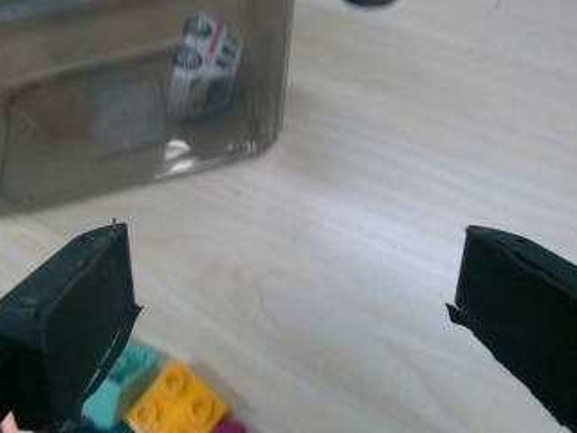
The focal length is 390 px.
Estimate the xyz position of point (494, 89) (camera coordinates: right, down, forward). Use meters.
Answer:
(0.136, -0.085, 0.270)

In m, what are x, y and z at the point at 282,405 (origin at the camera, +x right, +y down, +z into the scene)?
(-0.003, 0.087, 0.180)

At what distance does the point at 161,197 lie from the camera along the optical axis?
0.760ft

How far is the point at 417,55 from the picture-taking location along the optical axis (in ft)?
0.94

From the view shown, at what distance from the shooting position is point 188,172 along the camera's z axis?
239 millimetres

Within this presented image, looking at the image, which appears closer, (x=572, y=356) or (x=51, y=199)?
(x=572, y=356)

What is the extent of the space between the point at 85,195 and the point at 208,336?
0.383 ft

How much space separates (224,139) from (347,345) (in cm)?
14.4

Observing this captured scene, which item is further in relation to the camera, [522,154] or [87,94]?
[87,94]

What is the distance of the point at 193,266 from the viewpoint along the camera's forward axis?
0.21m

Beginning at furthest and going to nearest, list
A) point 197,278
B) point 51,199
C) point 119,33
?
point 119,33, point 51,199, point 197,278

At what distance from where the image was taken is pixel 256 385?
0.603ft

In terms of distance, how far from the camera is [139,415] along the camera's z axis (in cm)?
15.7

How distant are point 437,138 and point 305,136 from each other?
0.08 metres

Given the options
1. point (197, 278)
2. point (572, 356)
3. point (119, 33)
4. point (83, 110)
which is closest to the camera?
point (572, 356)

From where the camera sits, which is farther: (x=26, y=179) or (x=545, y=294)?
(x=26, y=179)

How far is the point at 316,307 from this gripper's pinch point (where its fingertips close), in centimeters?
9.8

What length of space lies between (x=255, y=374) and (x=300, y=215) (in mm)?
88

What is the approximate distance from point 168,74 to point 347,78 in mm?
128

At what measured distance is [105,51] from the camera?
29.0 centimetres

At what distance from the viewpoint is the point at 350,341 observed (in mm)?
193

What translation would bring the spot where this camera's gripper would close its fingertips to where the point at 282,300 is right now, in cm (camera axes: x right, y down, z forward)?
(-0.4, 3.7, 9.0)

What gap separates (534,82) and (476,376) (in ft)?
0.66

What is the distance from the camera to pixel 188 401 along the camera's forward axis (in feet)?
0.53

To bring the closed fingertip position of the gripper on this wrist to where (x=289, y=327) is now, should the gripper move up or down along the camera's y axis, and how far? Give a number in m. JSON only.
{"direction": "down", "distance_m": 0.049}

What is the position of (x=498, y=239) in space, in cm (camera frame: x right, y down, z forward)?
(4.4, 0.5, 8.7)

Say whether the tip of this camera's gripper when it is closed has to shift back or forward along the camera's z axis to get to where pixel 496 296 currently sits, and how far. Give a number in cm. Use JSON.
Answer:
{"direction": "back", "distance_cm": 2.8}
